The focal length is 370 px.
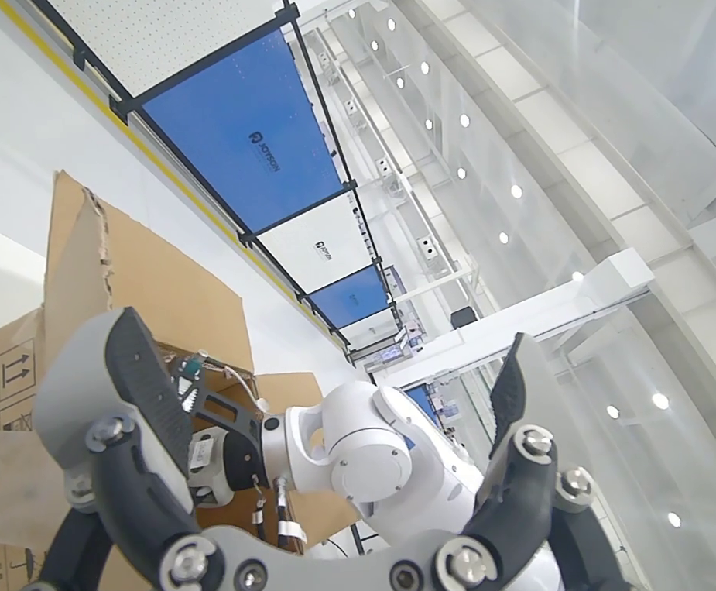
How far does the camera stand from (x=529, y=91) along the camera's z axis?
5.53m

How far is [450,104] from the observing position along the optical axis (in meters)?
6.76

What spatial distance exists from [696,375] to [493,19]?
5.67m

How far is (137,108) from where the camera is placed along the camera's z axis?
2090 mm

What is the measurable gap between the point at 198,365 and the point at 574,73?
6.55m

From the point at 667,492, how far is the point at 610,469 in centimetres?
85.9

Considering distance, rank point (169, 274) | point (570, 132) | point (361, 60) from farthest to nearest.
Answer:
point (361, 60) > point (570, 132) > point (169, 274)

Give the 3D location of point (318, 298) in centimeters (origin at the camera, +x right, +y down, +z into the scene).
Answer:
(-47.3, 3.9, 449.5)

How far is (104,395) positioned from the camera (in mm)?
78

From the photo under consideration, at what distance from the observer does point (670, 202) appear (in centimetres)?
482.5

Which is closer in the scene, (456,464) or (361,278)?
(456,464)

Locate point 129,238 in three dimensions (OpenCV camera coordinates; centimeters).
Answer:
(-21.3, -5.4, 32.9)

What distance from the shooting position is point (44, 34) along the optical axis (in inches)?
63.84

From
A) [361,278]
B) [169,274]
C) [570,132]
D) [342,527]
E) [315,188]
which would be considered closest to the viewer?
[169,274]

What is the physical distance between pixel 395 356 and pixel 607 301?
2984mm

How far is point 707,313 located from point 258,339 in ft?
16.98

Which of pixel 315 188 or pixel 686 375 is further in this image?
pixel 686 375

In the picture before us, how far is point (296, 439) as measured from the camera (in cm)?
32.7

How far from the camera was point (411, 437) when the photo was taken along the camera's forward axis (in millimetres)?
334

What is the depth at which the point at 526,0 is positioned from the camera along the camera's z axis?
16.769 ft

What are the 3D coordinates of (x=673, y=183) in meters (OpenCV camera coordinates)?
(3.896, -1.390, 4.694)

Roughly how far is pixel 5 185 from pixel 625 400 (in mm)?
7329

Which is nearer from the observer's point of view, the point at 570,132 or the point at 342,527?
the point at 342,527
